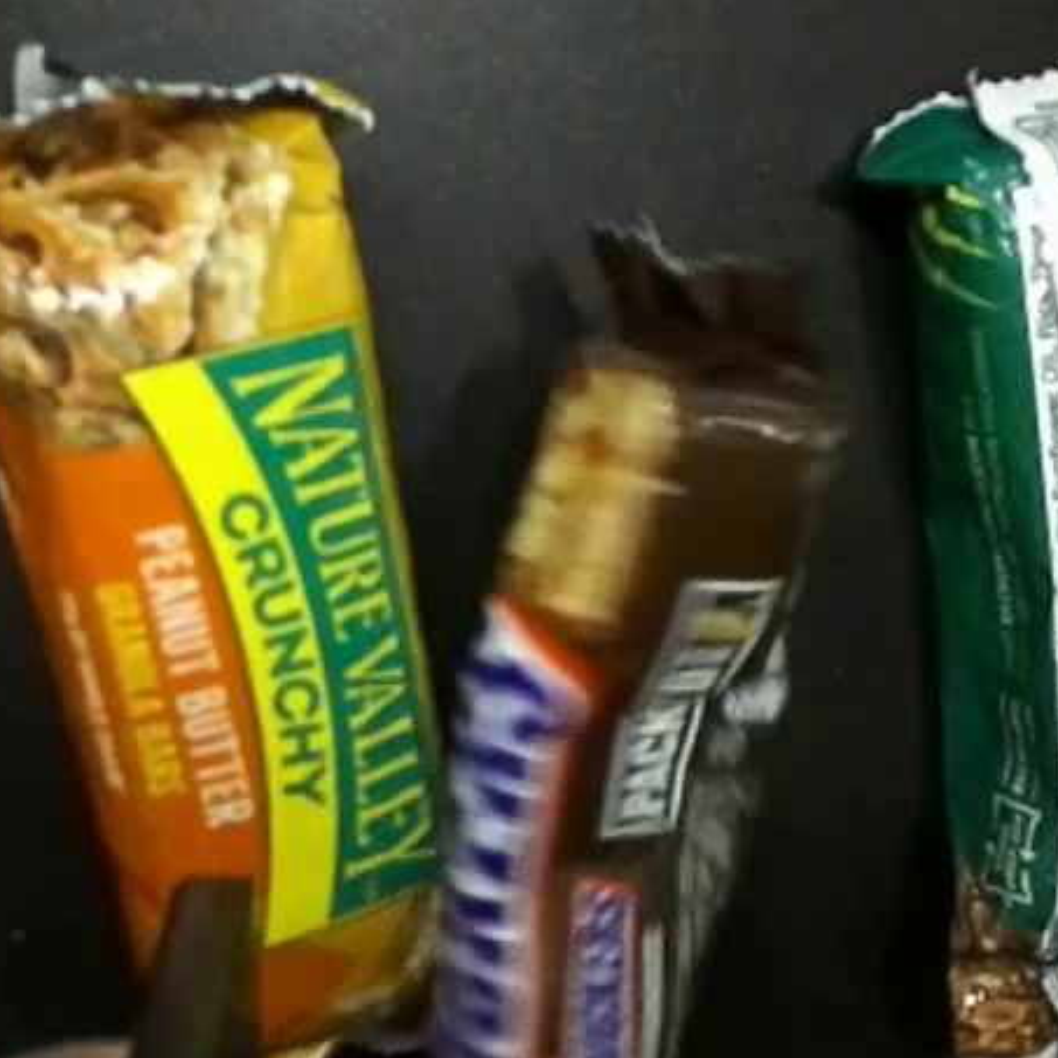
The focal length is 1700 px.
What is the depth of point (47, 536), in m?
0.180
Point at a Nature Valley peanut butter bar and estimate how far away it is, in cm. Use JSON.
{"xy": [127, 209], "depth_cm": 17.2}
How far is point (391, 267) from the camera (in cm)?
20.2
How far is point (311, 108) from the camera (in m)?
0.192
